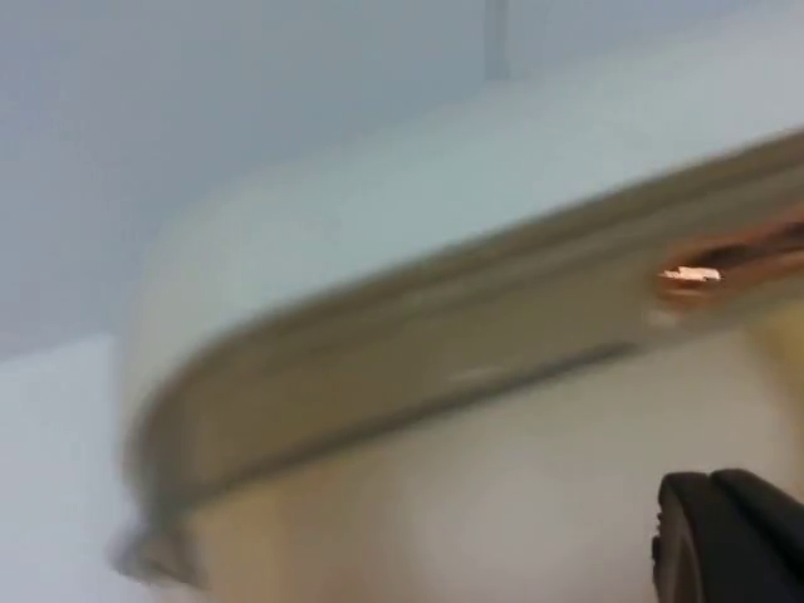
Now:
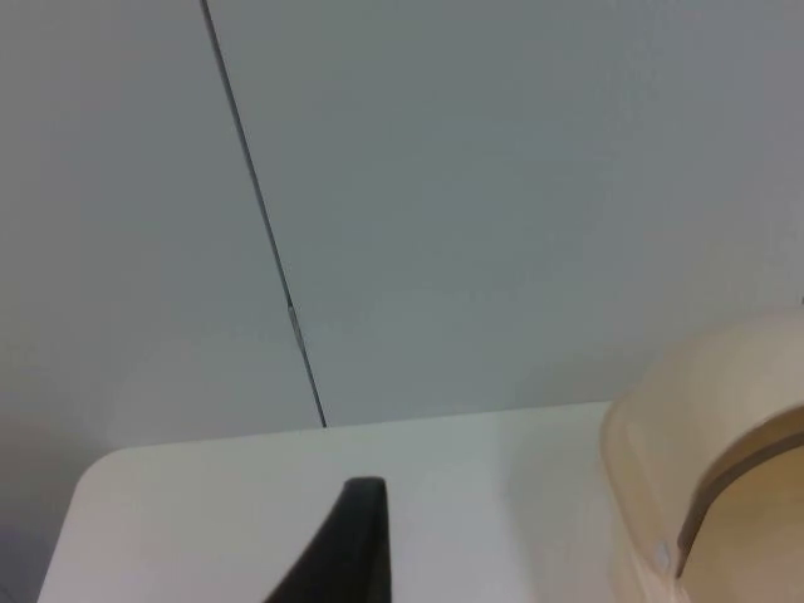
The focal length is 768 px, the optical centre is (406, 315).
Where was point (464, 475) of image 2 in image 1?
[65, 399]
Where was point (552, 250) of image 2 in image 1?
[53, 60]
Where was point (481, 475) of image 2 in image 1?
[89, 394]
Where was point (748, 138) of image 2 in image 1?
out of view
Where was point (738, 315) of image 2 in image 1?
[383, 122]
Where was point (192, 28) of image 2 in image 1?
out of view
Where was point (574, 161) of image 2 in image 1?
out of view
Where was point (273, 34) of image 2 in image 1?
out of view
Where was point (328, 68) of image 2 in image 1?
out of view
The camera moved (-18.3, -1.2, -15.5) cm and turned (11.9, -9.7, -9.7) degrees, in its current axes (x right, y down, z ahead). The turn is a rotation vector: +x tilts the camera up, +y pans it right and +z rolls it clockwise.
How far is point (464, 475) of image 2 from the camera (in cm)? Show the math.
Same point in image 1: (65, 399)
Lens distortion: small
With the camera's turn undone = (65, 399) rotated by (-11.9, 9.7, 9.7) degrees = (179, 508)
Shift in x = 179 - 464 = -285 px
Pixels from centre = 179 - 406 = -227 px
Depth = (focal length * move right - pixels from centre * move ahead) / shift = (768 * (-18.3) - (-227) * (-15.5)) / (-285) = (-14054.4 - 3518.5) / (-285) = -17572.9 / (-285) = 61.7 cm
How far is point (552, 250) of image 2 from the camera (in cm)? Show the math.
Same point in image 1: (53, 60)
Lens distortion: small
With the camera's turn undone = (53, 60) rotated by (-11.9, 9.7, 9.7) degrees = (243, 197)
Shift in x = 243 - 552 = -309 px
Pixels from centre = 243 - 406 = -163 px
Depth = (focal length * move right - pixels from centre * move ahead) / shift = (768 * (-18.3) - (-163) * (-15.5)) / (-309) = (-14054.4 - 2526.5) / (-309) = -16580.9 / (-309) = 53.7 cm
